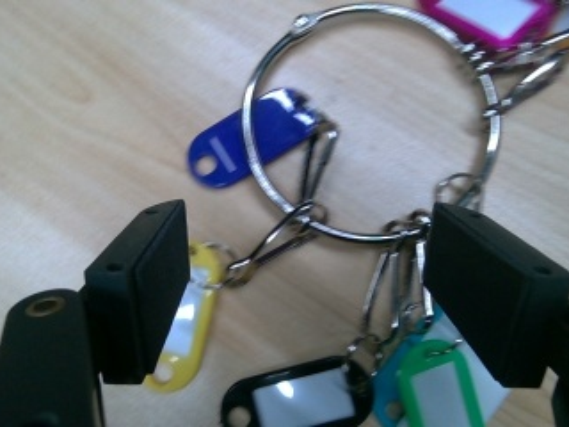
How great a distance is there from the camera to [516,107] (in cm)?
13.9

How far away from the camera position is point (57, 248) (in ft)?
0.418

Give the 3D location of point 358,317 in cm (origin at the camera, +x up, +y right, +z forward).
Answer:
(-3.4, 2.4, 12.6)

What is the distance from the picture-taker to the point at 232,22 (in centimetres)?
14.2

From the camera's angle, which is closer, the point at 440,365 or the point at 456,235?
the point at 456,235

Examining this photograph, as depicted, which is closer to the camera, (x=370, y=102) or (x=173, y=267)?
(x=173, y=267)

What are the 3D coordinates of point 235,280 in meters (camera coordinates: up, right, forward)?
(-0.021, -0.016, 0.124)

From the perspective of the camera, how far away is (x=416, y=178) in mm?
134

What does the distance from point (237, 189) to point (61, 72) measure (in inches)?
3.08

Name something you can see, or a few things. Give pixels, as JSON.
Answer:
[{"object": "keyring", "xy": [370, 125]}]

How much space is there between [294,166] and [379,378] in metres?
0.073

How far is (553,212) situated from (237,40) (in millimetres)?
127

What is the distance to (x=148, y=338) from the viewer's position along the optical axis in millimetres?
71

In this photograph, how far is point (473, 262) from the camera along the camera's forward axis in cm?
8.1

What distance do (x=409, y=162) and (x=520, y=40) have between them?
0.169 ft

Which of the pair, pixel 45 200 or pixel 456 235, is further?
pixel 45 200

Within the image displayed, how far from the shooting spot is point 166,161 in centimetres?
13.3

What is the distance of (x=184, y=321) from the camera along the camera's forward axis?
0.395 ft
